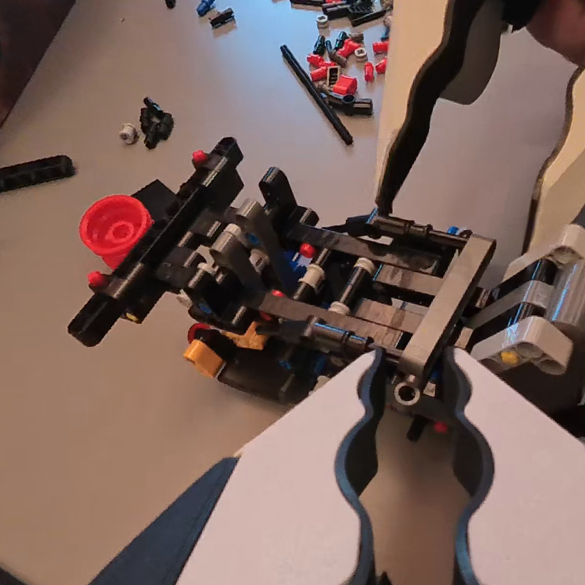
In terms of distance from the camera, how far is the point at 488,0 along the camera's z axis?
7.10 inches

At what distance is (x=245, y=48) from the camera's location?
14.83 inches

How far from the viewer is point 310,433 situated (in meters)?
0.098

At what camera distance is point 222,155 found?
210 millimetres

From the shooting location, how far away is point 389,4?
37.0 cm

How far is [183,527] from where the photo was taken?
8.0 centimetres

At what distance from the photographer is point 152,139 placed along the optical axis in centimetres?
33.3

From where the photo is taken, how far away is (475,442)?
8.9 cm

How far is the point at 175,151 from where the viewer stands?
0.329 m
